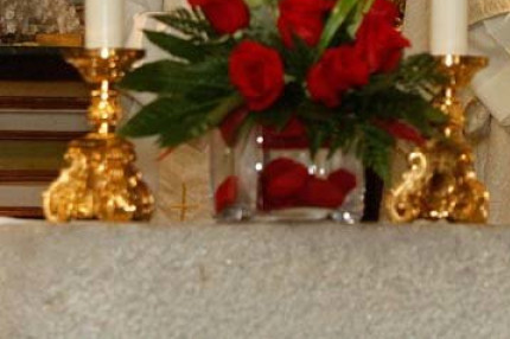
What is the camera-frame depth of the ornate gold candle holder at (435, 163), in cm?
739.5
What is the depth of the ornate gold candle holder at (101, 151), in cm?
723.0
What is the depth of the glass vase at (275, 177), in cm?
711.3
